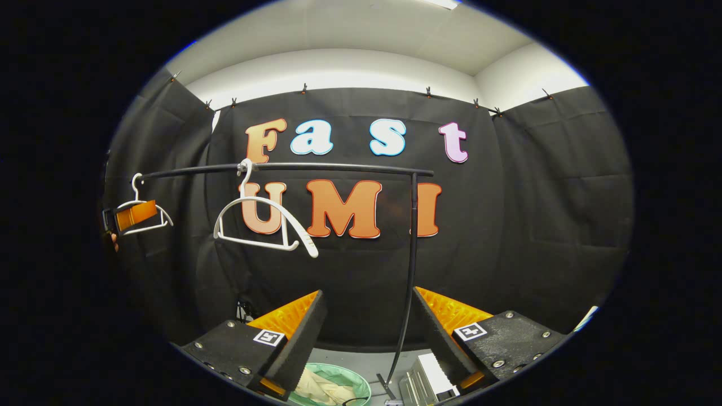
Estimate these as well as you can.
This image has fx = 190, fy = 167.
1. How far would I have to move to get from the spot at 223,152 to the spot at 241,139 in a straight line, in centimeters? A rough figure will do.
16 centimeters
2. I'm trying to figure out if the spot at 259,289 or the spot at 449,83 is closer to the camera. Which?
Pretty sure it's the spot at 259,289.
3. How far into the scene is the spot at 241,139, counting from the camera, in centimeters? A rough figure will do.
Roughly 91 centimeters from the viewpoint.
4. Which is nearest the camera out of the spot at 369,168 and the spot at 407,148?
The spot at 369,168.
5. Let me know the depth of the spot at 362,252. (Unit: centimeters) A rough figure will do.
It's about 94 centimeters away.
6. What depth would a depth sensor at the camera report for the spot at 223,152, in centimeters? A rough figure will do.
87 centimeters, roughly.
